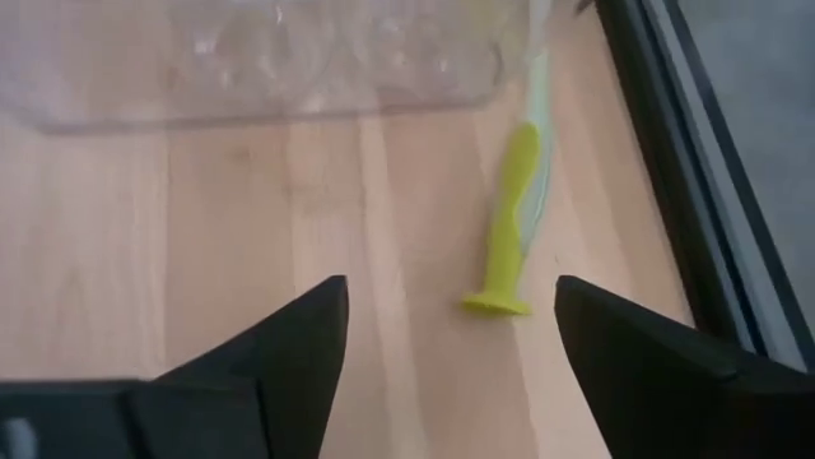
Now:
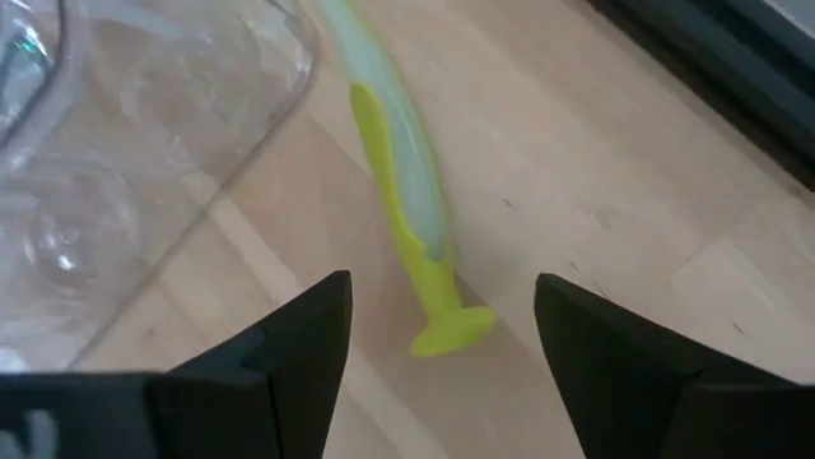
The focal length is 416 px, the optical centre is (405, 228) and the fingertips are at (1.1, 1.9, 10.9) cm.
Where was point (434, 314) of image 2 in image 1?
[497, 286]
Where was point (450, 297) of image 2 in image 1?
[514, 282]
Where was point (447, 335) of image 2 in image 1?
[492, 302]
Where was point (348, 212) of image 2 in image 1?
[457, 189]
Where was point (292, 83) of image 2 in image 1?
[474, 94]
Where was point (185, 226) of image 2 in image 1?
[334, 109]
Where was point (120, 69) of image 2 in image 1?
out of view
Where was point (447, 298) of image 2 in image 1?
[513, 282]
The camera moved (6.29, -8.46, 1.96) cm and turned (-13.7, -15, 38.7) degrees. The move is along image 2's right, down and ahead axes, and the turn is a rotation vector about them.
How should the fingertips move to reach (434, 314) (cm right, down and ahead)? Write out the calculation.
Match in image 1: (497, 286)
Lens distortion: small
With the camera's turn undone = (497, 286) rotated by (13.7, 15, -38.7) degrees = (599, 76)
Shift in y = 76 - 314 = -238 px
Pixels from centre = 76 - 228 = -152 px
Depth = (focal length · move down - pixels from centre · move ahead) / shift = (416 · (-8.46) - (-152) · 1.96) / (-238) = (-3519.36 - (-297.92)) / (-238) = -3221.44 / (-238) = 13.5 cm
Right of the camera = (x - centre x) · depth / focal length = (434 - 405) · 13.5 / 416 = 0.9 cm
Down from the camera = (y - centre y) · depth / focal length = (314 - 228) · 13.5 / 416 = 2.8 cm
From the fingertips = (right, down, depth) - fingertips = (0.9, 2.8, 13.5) - (1.1, 1.9, 10.9) = (-0.2, 0.9, 2.6) cm
Is that point where the fingertips would close? no
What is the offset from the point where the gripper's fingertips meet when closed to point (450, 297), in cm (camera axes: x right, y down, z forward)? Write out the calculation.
Match in image 1: (514, 282)
Lens distortion: small
With the camera's turn undone = (514, 282) rotated by (13.7, 15, -38.7) degrees = (614, 59)
Shift in y = 59 - 297 = -238 px
Pixels from centre = 59 - 228 = -169 px
Depth = (focal length · move down - pixels from centre · move ahead) / shift = (416 · (-8.46) - (-169) · 1.96) / (-238) = (-3519.36 - (-331.24)) / (-238) = -3188.12 / (-238) = 13.4 cm
Right of the camera = (x - centre x) · depth / focal length = (450 - 405) · 13.4 / 416 = 1.4 cm
Down from the camera = (y - centre y) · depth / focal length = (297 - 228) · 13.4 / 416 = 2.2 cm
From the fingertips = (right, down, depth) - fingertips = (1.4, 2.2, 13.4) - (1.1, 1.9, 10.9) = (0.3, 0.3, 2.5) cm
Is that point where the fingertips would close? no
